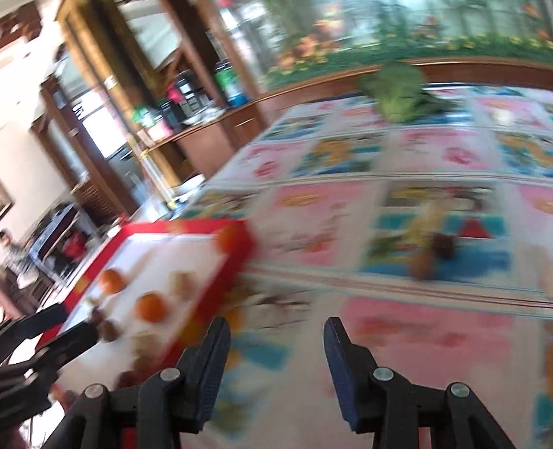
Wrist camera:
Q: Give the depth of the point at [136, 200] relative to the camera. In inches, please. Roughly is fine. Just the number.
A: 138
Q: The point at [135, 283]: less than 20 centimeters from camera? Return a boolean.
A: false
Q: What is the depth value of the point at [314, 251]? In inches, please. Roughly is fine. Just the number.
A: 9
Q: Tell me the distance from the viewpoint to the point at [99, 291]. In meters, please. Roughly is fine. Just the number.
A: 0.32
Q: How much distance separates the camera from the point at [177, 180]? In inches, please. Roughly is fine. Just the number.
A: 83
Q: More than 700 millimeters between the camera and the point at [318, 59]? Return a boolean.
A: true
